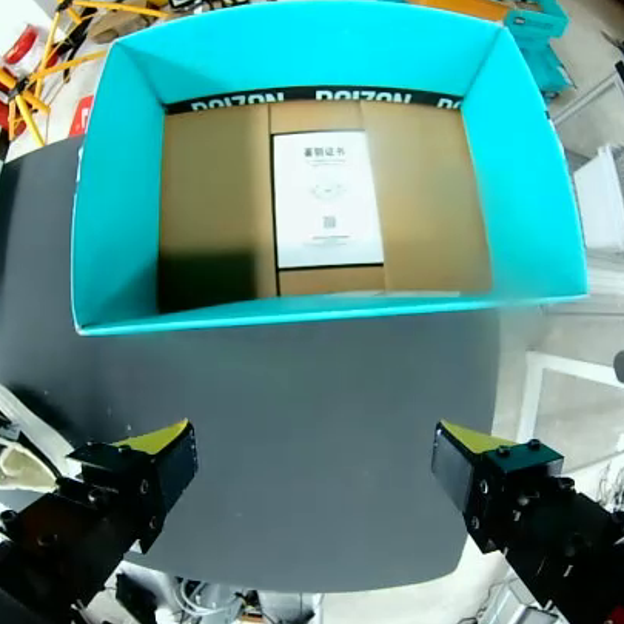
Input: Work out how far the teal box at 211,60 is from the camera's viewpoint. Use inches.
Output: 9.9
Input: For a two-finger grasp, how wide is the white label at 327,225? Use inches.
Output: 4.4
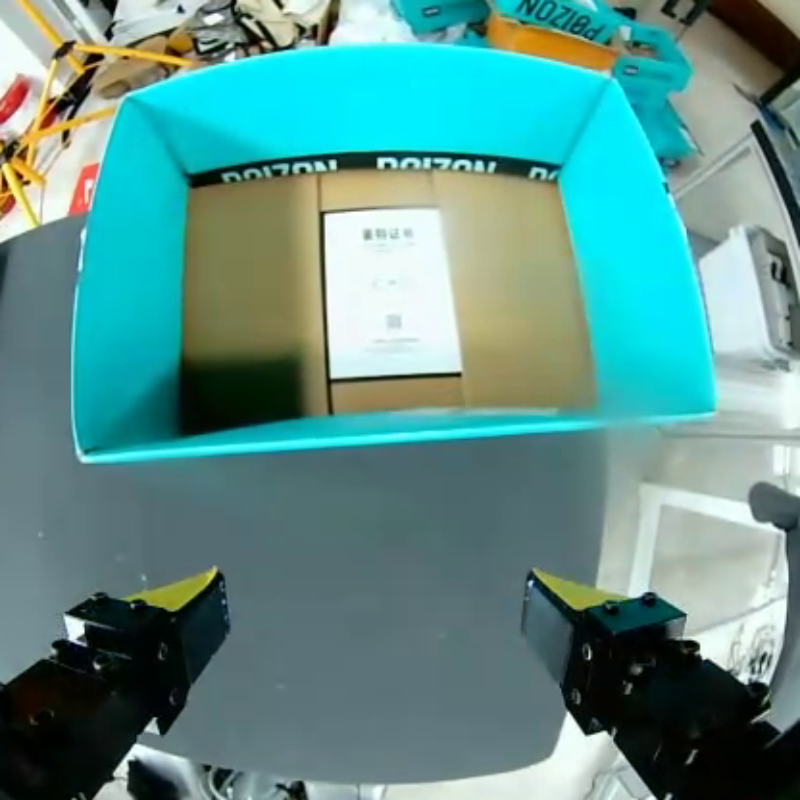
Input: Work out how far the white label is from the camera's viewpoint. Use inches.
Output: 13.6
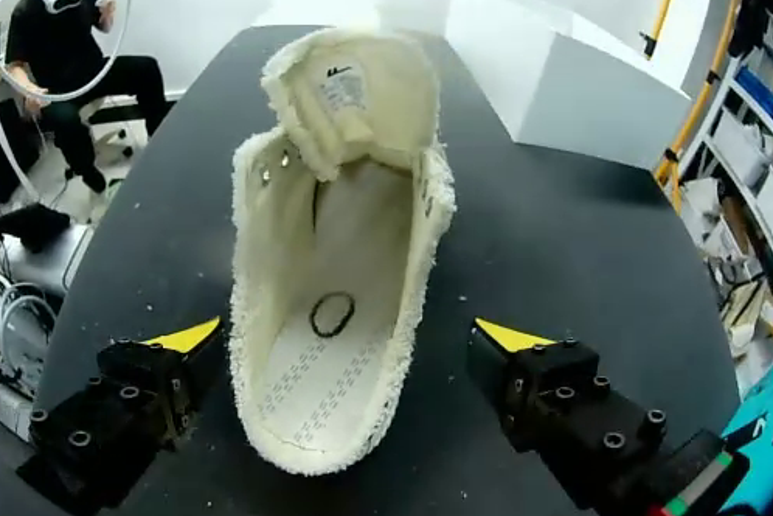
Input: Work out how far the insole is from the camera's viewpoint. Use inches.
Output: 6.2
